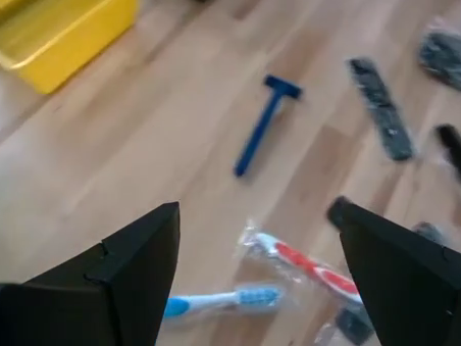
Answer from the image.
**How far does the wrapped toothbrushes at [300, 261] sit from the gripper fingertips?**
About 0.169 m

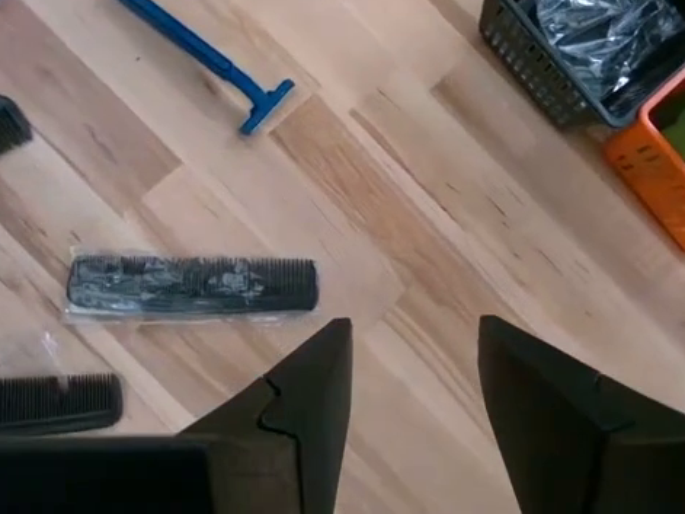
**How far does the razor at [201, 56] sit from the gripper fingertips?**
About 0.221 m

